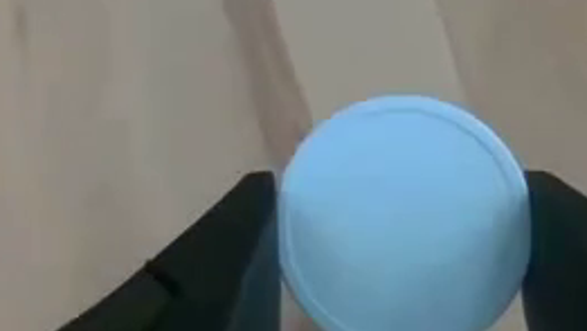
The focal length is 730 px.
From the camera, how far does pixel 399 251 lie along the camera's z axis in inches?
3.98

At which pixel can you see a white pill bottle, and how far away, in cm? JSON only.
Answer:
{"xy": [403, 228], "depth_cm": 10.1}

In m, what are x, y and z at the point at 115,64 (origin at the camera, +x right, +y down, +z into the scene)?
(-0.051, -0.030, 0.214)

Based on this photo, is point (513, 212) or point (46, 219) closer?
point (513, 212)

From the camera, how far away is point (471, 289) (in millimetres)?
99

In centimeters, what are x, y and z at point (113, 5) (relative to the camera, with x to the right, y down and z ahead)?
(-5.3, -4.8, 21.8)

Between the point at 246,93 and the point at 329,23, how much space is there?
0.099 ft

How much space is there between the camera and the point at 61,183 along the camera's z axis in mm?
211

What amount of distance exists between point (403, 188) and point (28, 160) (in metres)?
0.144

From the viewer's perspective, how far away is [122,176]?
20.7 centimetres

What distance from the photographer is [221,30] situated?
209mm

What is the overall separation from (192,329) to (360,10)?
5.96 inches

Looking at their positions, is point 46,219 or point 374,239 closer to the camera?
point 374,239

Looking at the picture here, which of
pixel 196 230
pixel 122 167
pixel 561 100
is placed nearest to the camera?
pixel 196 230

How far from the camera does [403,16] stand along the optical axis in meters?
0.198

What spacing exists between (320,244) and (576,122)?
0.108 metres

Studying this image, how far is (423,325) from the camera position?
0.327 ft

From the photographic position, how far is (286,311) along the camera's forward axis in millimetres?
190
